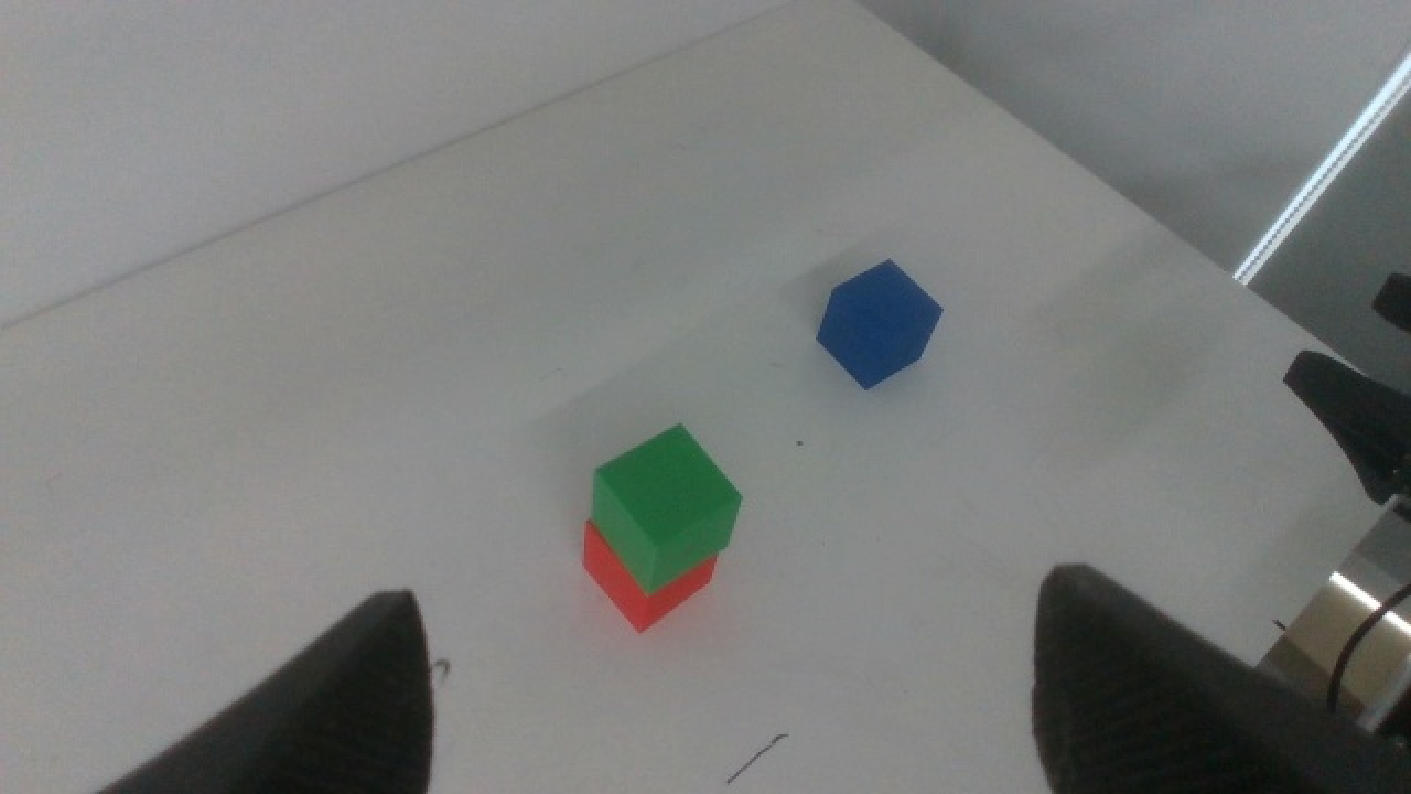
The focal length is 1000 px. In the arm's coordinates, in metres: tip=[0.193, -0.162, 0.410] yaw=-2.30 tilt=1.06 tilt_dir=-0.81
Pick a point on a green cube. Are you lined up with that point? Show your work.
Green cube: at (664, 492)
Where the gripper would land if lowered vertically: below the image
Gap right in the image ≈ 0.013 m
Gap up in the image ≈ 0.203 m
Image right, in the arm's axes = (cos(yaw), sin(yaw)) = (cos(-2.30), sin(-2.30)) = (-0.666, -0.746)
Image up, in the arm's axes = (-sin(yaw), cos(yaw)) = (0.746, -0.666)
Move = gap right · image right + gap up · image up = 0.013 · (-0.666, -0.746) + 0.203 · (0.746, -0.666) = (0.143, -0.145) m
New position = tip + move = (0.193, -0.162) + (0.143, -0.145) = (0.336, -0.307) m
Distance to move = √(0.143² + (-0.145)²) = 0.204 m
Lined up (within 0.02 m)? 0.204 ≥ 0.02, so no
